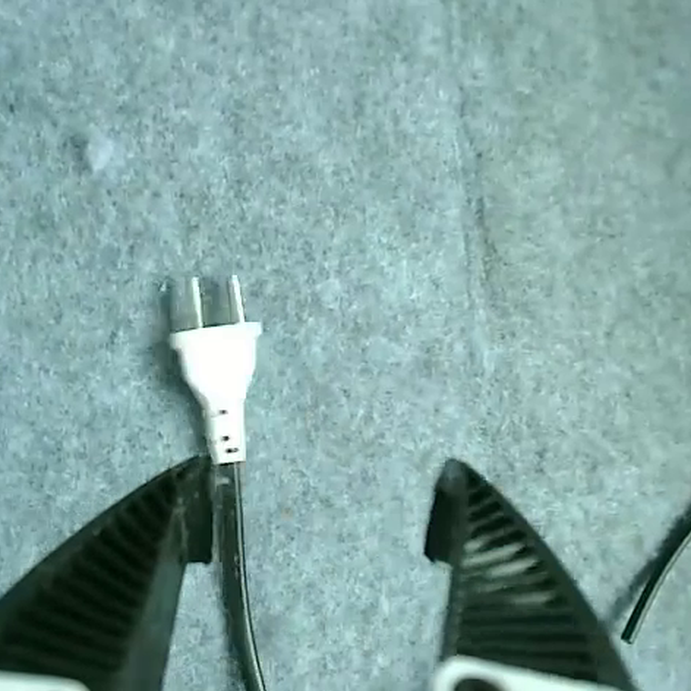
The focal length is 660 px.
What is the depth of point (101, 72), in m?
0.190
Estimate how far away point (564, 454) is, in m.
0.214
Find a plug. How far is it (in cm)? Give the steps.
Pixel: (218, 352)
Edge pixels: (181, 366), (253, 372)
Apparent size = sqrt((253 - 181)**2 + (372 - 366)**2) = 72 px
True size ~ 2.0 cm
Depth = focal length * true size / apparent size = 660 * 2.0 / 72 = 18.3 cm
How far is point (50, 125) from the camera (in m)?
0.186
